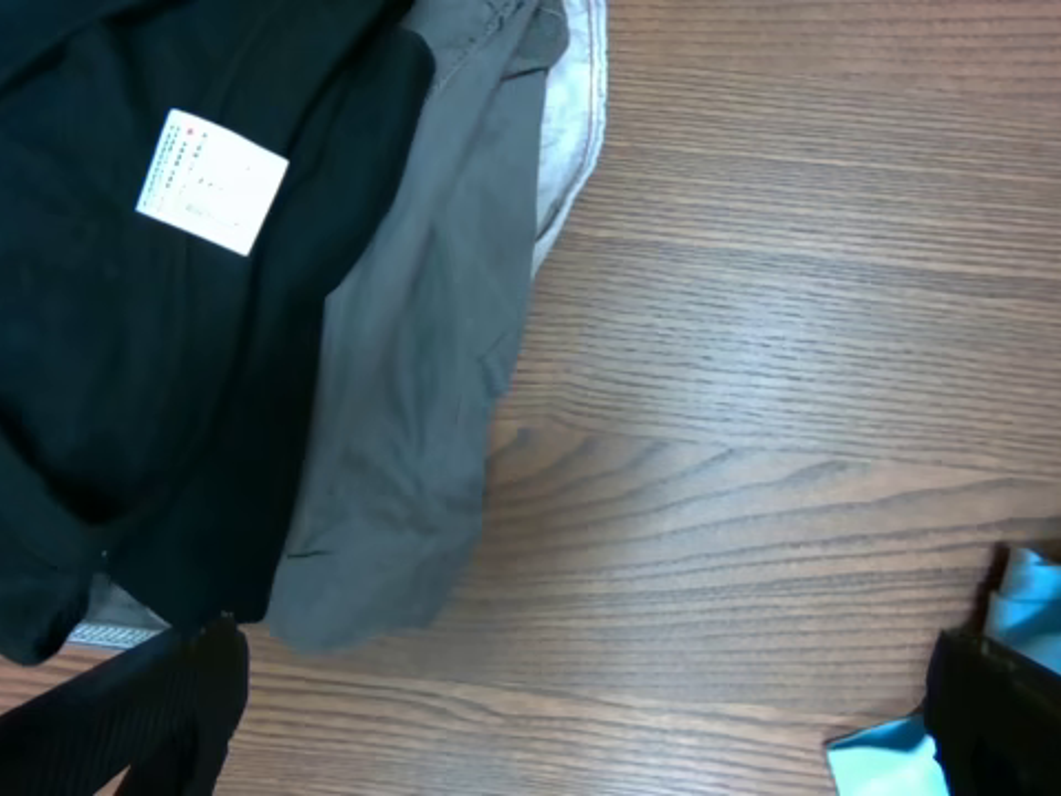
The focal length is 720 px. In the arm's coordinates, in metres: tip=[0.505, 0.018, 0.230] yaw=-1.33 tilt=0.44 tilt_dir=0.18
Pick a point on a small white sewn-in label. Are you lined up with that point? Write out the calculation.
Small white sewn-in label: at (217, 175)
Where the gripper would land: (573, 466)
Error right in the image ≈ -0.089 m
Error up in the image ≈ 0.087 m
Image right, in the arm's axes = (cos(yaw), sin(yaw)) = (cos(-1.33), sin(-1.33)) = (0.238, -0.971)
Image up, in the arm's axes = (-sin(yaw), cos(yaw)) = (0.971, 0.238)
Move = error right × image right + error up × image up = -0.089 × (0.238, -0.971) + 0.087 × (0.971, 0.238) = (0.063, 0.107) m
New position = tip + move = (0.505, 0.018) + (0.063, 0.107) = (0.568, 0.125) m
Distance to move = √(0.063² + 0.107²) = 0.124 m
Lined up (within 0.02 m)? 0.124 ≥ 0.02, so no
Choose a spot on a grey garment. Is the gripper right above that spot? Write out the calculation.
Grey garment: at (427, 306)
Where the gripper would land: (573, 466)
Error right in the image ≈ -0.050 m
Error up in the image ≈ 0.063 m
Image right, in the arm's axes = (cos(yaw), sin(yaw)) = (cos(-1.33), sin(-1.33)) = (0.238, -0.971)
Image up, in the arm's axes = (-sin(yaw), cos(yaw)) = (0.971, 0.238)
Move = error right × image right + error up × image up = -0.050 × (0.238, -0.971) + 0.063 × (0.971, 0.238) = (0.049, 0.064) m
New position = tip + move = (0.505, 0.018) + (0.049, 0.064) = (0.554, 0.082) m
Distance to move = √(0.049² + 0.064²) = 0.081 m
Lined up (within 0.02 m)? 0.081 ≥ 0.02, so no
